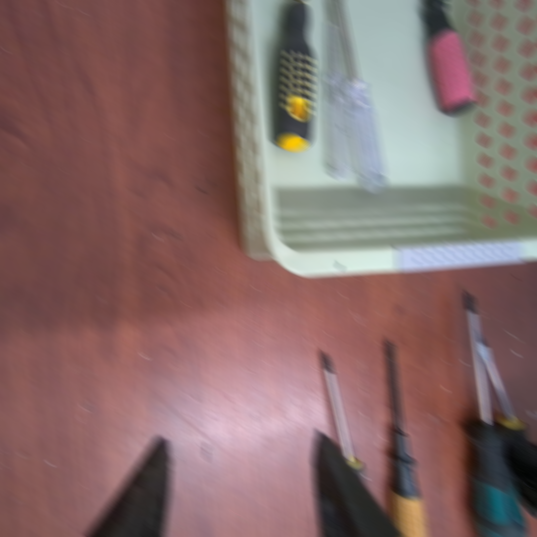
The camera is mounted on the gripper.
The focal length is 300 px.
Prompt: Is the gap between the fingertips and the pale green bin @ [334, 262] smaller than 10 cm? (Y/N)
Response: Y.

